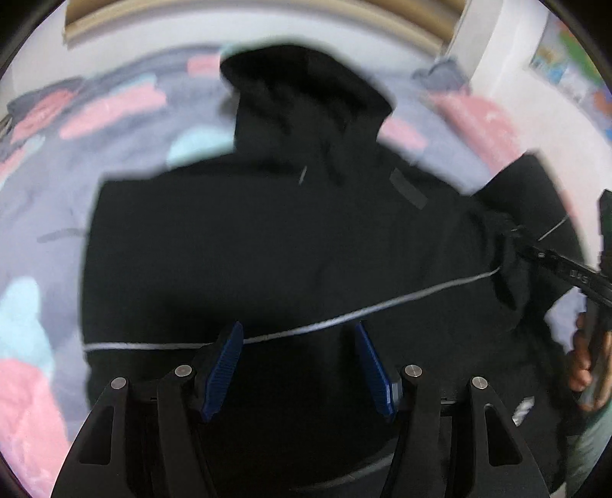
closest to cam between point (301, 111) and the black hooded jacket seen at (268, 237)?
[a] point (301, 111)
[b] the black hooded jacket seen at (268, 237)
b
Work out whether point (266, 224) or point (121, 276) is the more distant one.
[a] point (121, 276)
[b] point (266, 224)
b
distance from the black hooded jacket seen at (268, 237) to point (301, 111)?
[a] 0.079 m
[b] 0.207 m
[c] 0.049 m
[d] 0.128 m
b
